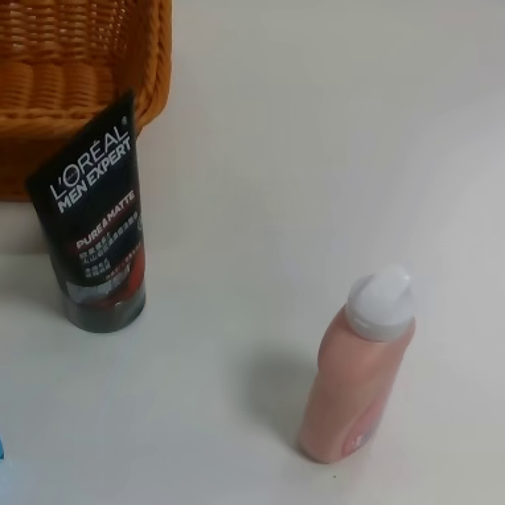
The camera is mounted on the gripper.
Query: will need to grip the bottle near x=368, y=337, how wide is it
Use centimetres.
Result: 3.7
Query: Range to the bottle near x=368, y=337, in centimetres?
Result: 33.1
